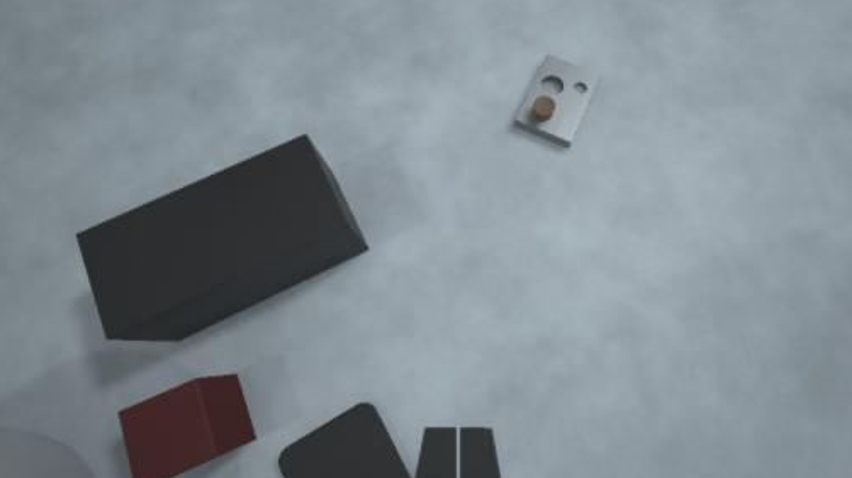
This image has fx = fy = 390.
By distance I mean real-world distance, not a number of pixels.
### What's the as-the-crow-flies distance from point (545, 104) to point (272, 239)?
9.2in

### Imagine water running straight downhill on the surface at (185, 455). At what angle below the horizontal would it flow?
0 degrees

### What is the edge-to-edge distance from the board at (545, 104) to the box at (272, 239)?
6.1in

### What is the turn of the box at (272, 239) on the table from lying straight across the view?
26 degrees

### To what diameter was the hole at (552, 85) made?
0.8in

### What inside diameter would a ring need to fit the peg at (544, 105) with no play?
0.7in

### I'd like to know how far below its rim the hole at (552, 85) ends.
0.2in

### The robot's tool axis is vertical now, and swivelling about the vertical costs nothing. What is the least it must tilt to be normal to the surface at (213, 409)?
89 degrees

